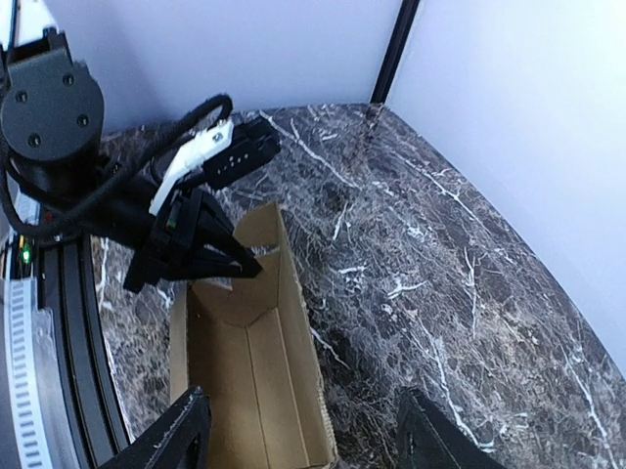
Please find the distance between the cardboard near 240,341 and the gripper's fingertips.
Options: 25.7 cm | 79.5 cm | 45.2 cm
25.7 cm
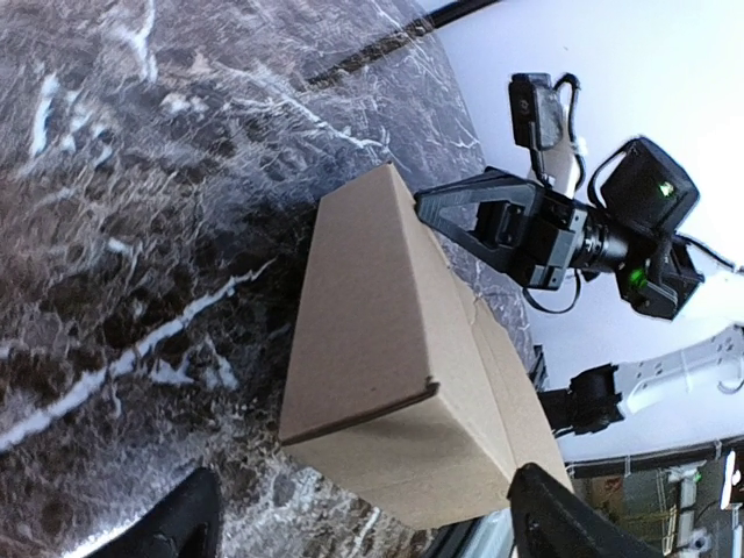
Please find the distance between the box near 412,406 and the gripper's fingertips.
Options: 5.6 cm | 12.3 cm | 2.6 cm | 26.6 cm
2.6 cm
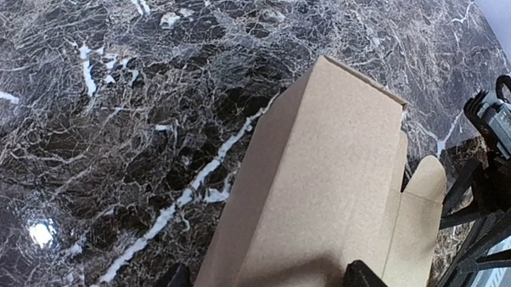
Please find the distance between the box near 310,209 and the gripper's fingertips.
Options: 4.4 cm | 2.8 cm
2.8 cm
